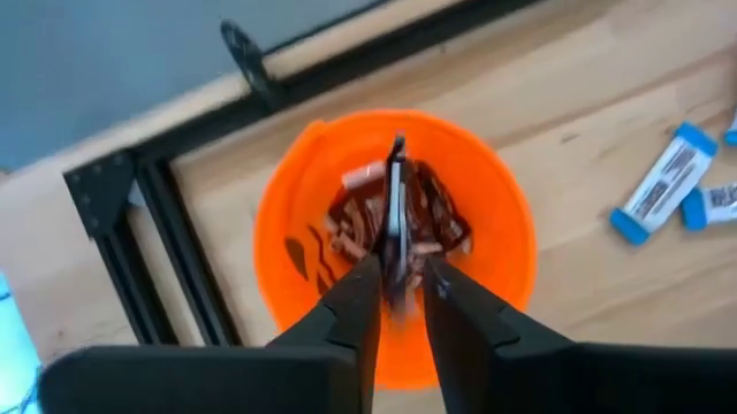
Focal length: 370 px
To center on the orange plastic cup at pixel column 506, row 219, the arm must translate right.
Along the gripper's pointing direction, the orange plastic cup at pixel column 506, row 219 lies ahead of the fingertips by 9 centimetres.
